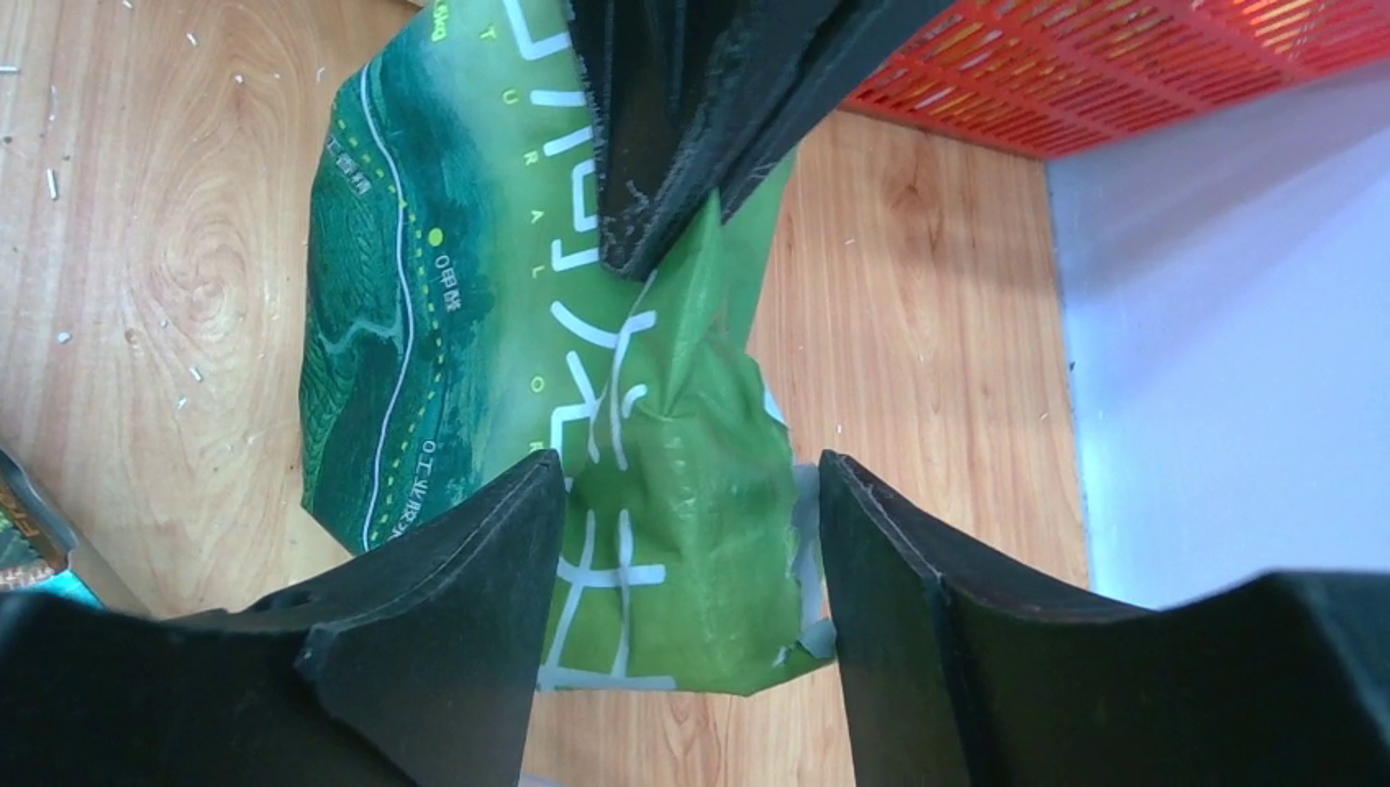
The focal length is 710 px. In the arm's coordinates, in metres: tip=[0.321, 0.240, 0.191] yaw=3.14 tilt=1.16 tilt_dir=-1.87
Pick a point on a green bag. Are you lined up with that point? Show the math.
Green bag: at (489, 353)
Going straight down, the gripper lands at: (685, 472)
Offset right in the image ~ -0.032 m
Offset up in the image ~ 0.029 m
Image right, in the arm's axes = (cos(yaw), sin(yaw)) = (cos(3.14), sin(3.14)) = (-1.000, 0.002)
Image up, in the arm's axes = (-sin(yaw), cos(yaw)) = (-0.002, -1.000)
Move = offset right * image right + offset up * image up = -0.032 * (-1.000, 0.002) + 0.029 * (-0.002, -1.000) = (0.032, -0.029) m
Goal = tip + move = (0.321, 0.240) + (0.032, -0.029) = (0.353, 0.211) m
Length of the move = sqrt(0.032**2 + (-0.029)**2) = 0.043 m
Lined up (within 0.02 m)? 0.043 >= 0.02, so no
